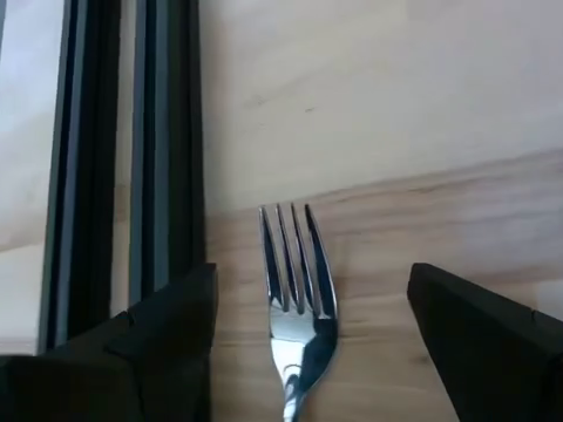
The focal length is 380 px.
Prompt: A box must be placed so both the slim pale silver fork at (294, 310) and the black frame rail at (137, 176) are to its left in the image. Which one should it sit just beside, the black frame rail at (137, 176) or the slim pale silver fork at (294, 310)? Format: JSON
Response: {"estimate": "the slim pale silver fork"}

Prompt: To push the black frame rail at (137, 176) out of the shot without it ever being centred, should the camera turn left or right? Format: JSON
Response: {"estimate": "right"}

